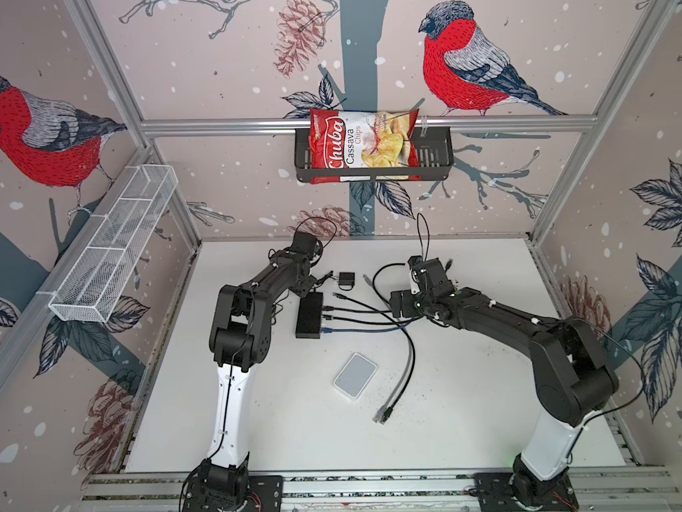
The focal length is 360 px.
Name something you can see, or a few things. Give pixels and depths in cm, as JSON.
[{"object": "grey ethernet cable", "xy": [377, 412], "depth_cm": 85.6}]
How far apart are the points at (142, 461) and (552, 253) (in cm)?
132.4
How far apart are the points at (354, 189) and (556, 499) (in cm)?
93.8
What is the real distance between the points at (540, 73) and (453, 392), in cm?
83.0
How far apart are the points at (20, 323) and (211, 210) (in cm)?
68.0
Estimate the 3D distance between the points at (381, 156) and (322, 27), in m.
0.320
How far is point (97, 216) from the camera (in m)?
0.784
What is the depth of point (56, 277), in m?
0.667
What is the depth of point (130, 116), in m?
0.921
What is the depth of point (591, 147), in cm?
100.5
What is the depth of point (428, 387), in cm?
89.9
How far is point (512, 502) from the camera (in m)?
0.728
